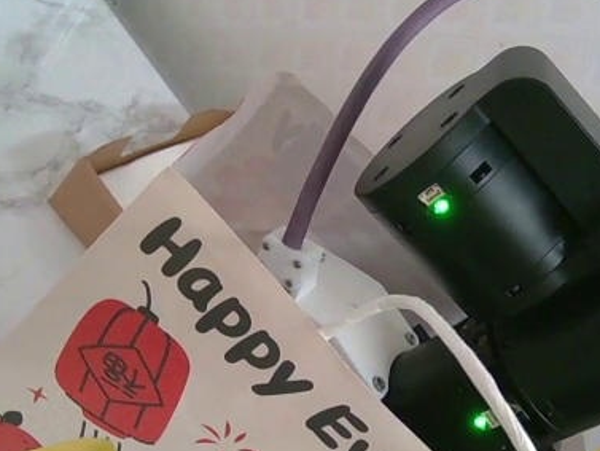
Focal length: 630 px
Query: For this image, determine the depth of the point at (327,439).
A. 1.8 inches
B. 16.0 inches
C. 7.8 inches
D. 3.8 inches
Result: C
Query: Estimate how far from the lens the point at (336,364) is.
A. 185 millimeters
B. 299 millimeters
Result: A
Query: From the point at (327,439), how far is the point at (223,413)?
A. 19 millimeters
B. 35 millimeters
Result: B
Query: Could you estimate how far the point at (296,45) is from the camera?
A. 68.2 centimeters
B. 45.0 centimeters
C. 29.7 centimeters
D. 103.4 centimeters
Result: A
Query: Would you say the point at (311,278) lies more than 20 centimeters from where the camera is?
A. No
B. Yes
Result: B
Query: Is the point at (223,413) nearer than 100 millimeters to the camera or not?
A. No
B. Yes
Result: A
